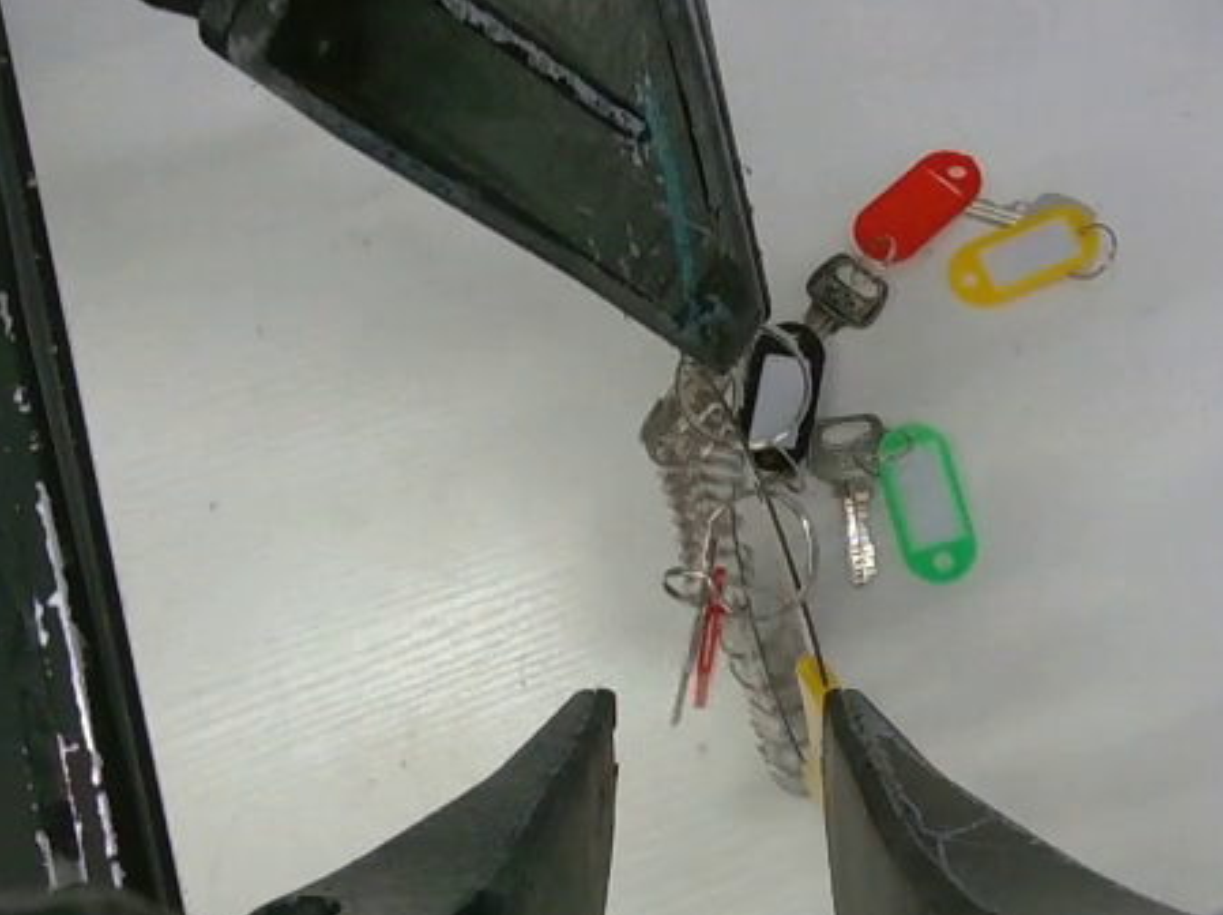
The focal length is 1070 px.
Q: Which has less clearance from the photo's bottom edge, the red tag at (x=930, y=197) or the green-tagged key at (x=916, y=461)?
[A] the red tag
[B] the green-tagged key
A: [B] the green-tagged key
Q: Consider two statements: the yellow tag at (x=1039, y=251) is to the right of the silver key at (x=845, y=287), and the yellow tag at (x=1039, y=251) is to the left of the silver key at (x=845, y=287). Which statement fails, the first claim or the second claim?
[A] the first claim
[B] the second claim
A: [B] the second claim
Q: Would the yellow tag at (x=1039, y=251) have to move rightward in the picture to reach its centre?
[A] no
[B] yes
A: [A] no
